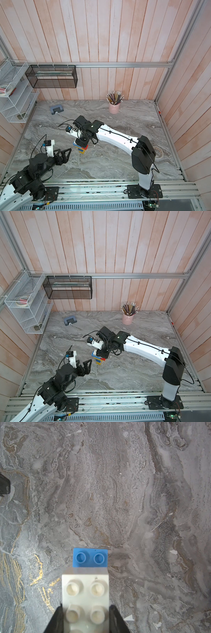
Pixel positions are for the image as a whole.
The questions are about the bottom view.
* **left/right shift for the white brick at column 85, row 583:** Left: 2 millimeters
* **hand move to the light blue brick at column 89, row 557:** Right: 1 millimeter, up: 26 millimeters, forward: 29 millimeters
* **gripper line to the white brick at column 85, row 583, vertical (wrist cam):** Up: 22 millimeters
